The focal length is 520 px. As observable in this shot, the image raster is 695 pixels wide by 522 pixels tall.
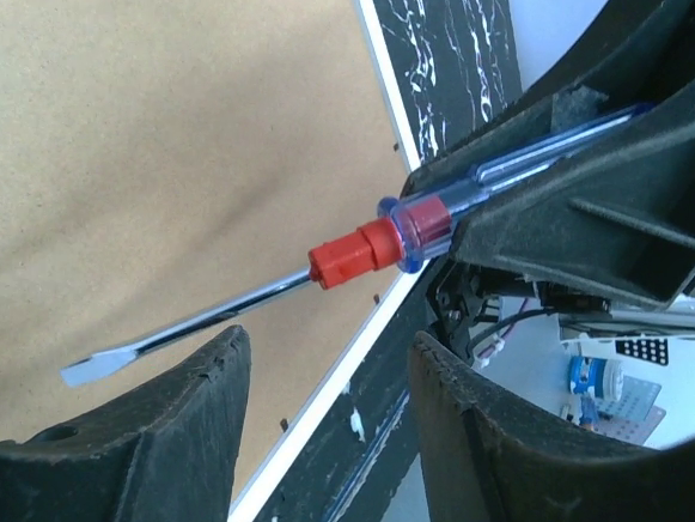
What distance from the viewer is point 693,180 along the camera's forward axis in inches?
6.27

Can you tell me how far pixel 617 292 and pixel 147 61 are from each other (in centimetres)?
19.9

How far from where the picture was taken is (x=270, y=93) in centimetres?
27.4

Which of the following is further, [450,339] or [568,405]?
[568,405]

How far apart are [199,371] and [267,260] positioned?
0.171 meters

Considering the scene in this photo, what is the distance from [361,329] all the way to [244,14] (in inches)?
7.80

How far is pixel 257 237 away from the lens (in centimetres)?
26.7

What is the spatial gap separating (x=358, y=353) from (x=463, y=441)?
0.833 feet

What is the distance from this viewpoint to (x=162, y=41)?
0.721ft

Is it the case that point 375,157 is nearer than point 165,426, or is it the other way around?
point 165,426

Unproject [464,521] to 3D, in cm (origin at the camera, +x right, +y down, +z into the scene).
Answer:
(1.9, 4.3, 8.5)

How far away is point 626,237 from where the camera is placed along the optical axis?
164 millimetres

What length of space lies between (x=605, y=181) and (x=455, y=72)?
14.34 inches

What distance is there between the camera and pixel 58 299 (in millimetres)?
185

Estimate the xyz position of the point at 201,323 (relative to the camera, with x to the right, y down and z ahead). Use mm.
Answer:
(-42, 18, 148)

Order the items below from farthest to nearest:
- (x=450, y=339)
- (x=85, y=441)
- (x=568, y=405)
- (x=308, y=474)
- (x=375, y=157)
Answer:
(x=568, y=405), (x=450, y=339), (x=375, y=157), (x=308, y=474), (x=85, y=441)

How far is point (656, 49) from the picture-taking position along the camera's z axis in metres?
0.172

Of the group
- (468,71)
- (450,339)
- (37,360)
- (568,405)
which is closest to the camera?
(37,360)

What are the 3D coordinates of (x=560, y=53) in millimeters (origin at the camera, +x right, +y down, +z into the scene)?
(253, -246, 623)

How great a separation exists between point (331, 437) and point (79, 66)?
0.257 m

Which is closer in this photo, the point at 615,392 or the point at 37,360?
the point at 37,360

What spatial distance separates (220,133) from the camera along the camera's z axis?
246mm

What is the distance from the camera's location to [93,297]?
19.6 centimetres
